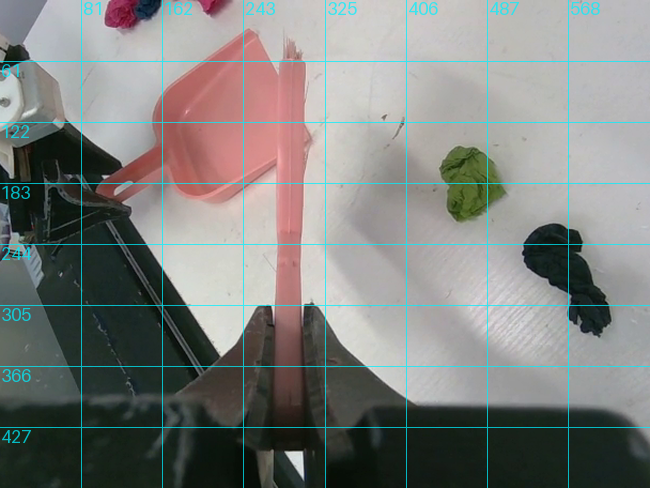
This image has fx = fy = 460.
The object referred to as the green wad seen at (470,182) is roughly 4.6 centimeters long.
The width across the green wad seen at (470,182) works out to 3.0 centimeters.
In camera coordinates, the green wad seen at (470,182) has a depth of 28.7 centimeters.
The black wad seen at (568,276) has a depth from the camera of 25.7 centimeters.
